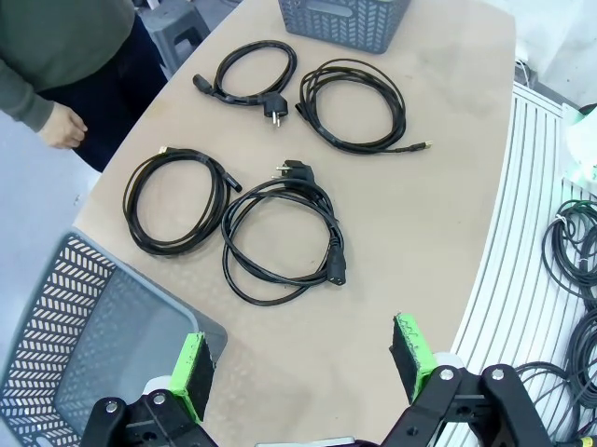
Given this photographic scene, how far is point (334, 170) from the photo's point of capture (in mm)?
476

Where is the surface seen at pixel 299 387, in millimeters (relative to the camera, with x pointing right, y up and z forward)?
(9, -189, 377)

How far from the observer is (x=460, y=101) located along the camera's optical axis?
0.522 metres

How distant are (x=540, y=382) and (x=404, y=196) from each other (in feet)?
1.464

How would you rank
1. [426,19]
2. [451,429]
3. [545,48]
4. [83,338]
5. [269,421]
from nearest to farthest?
[269,421] → [83,338] → [451,429] → [426,19] → [545,48]

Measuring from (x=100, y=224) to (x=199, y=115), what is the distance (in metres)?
0.235

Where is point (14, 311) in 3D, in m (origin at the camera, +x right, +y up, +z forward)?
(-1.298, -0.377, 1.163)

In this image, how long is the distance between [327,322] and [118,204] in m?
0.351

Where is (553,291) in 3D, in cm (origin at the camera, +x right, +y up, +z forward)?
(52.4, -12.3, 52.9)

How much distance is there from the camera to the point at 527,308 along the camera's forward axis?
52.5 centimetres

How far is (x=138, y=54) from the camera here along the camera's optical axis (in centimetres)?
65.2

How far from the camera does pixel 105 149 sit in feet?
2.294

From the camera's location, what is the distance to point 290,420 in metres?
0.363

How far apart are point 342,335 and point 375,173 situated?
0.231 metres

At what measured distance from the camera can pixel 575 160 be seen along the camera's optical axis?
0.569 meters

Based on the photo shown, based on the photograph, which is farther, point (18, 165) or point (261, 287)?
point (18, 165)

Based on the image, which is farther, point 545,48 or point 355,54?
point 545,48

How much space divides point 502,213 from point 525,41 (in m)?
0.768

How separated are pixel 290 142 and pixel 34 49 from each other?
48.3cm

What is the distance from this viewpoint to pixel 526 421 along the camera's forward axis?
6.4 centimetres

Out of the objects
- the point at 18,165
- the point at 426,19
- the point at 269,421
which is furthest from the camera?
the point at 18,165

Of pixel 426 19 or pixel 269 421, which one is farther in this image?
pixel 426 19

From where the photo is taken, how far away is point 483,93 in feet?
1.741
